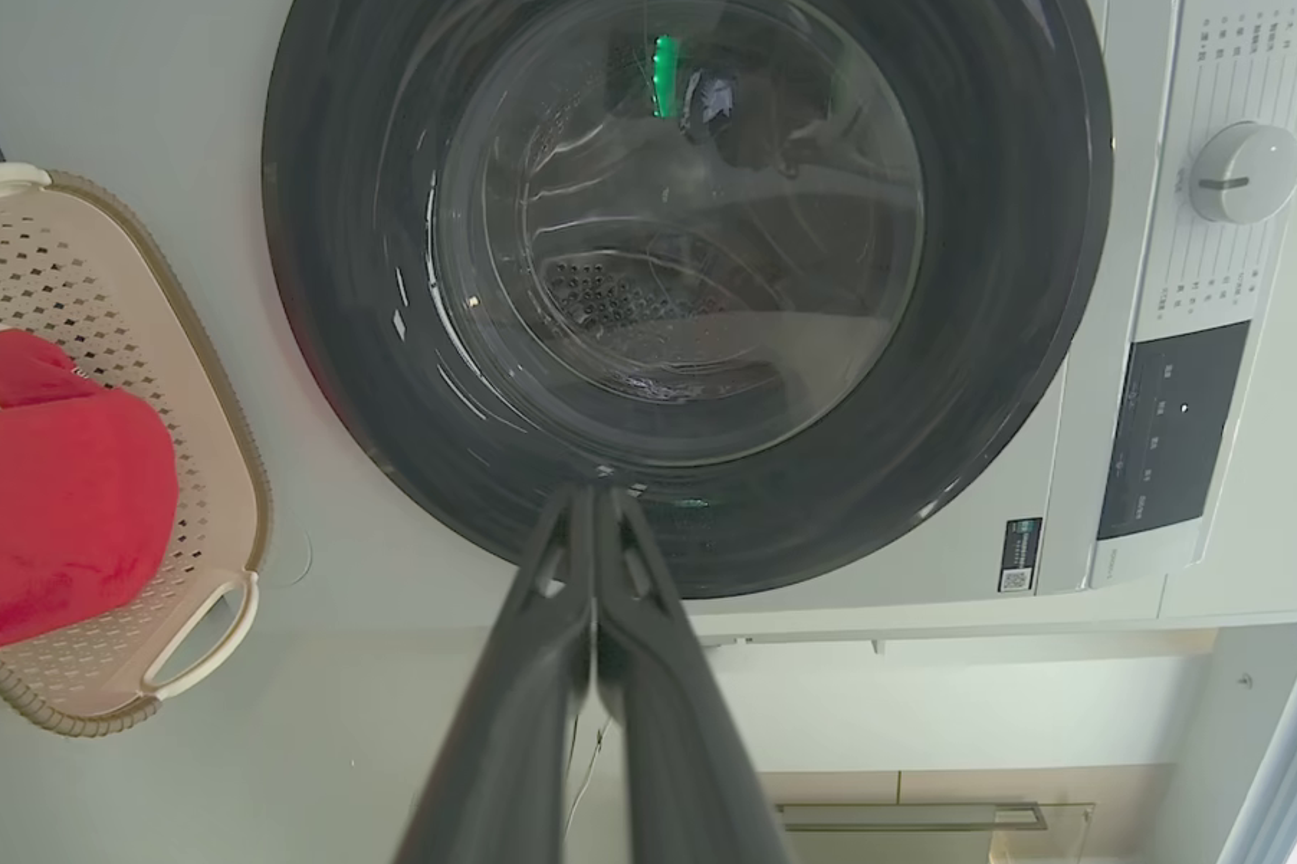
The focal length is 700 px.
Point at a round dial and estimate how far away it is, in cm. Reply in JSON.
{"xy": [1245, 173], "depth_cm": 39.9}
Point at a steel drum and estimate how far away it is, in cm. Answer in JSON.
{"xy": [616, 296], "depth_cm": 47.6}
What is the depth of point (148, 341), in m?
0.422
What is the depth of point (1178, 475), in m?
0.496
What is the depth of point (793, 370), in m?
0.463
